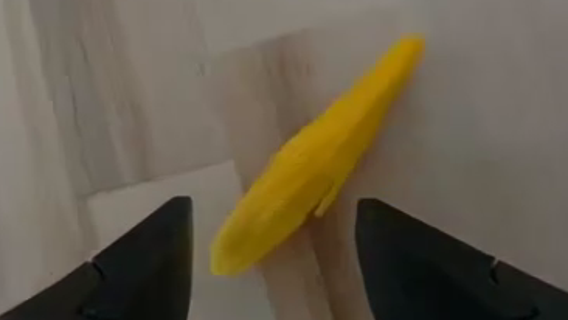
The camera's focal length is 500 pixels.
In this image, the depth of pixel <98, 261> is roughly 7.3 centimeters.
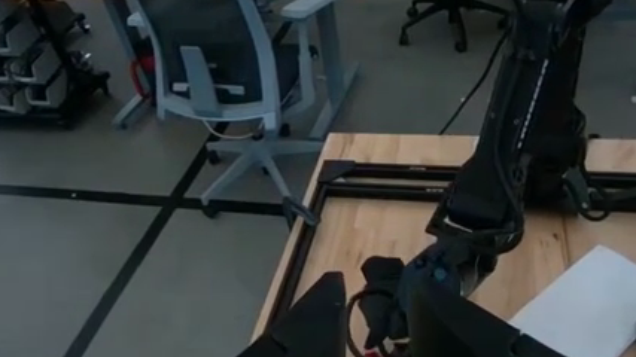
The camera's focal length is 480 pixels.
In this image, the depth of pixel <88, 0> is roughly 440.5 centimeters.
